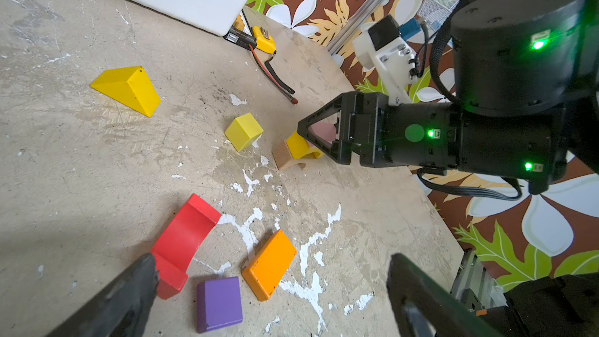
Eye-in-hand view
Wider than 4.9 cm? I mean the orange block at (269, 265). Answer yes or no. No
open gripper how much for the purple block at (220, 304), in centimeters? 3.3
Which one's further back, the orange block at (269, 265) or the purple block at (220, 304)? orange block
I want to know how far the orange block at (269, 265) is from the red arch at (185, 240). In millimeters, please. 82
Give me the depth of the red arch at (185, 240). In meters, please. 0.187
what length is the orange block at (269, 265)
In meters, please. 0.057
